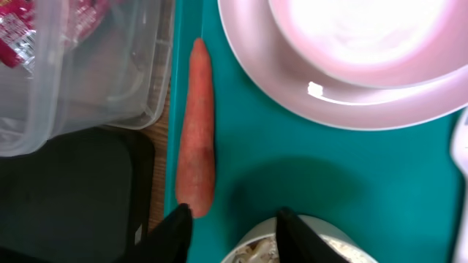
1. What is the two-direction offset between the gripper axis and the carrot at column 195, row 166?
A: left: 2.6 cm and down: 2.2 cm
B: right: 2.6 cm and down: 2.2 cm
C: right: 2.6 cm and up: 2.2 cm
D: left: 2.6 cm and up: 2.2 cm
A
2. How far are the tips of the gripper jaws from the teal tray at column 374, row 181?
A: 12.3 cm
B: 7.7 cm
A
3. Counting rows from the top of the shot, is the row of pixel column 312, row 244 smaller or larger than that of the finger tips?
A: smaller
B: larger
B
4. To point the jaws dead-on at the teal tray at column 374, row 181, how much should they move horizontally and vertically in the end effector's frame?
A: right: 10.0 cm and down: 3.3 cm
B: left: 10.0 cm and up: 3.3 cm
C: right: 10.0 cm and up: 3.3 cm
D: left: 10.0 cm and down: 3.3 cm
A
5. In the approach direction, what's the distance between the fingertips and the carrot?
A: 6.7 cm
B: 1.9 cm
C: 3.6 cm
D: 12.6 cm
A
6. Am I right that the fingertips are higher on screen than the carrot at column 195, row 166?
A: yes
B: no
B
